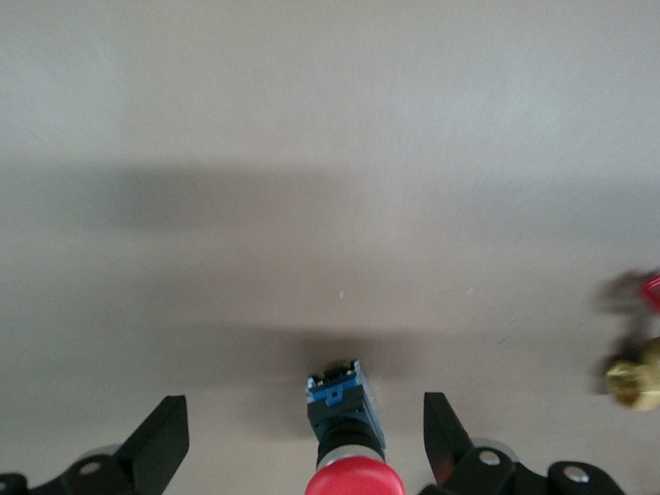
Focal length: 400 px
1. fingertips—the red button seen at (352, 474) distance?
31 millimeters
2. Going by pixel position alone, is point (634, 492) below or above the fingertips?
below
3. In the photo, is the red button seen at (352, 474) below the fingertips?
yes
